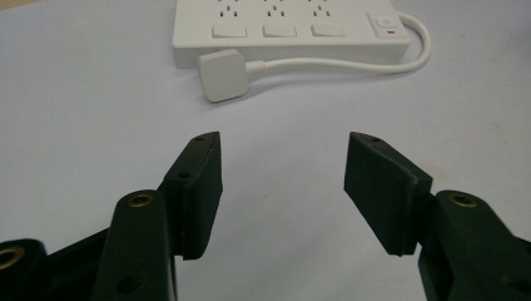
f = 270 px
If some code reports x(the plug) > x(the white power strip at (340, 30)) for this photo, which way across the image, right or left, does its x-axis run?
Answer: left
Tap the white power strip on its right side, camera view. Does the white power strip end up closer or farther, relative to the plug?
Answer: closer
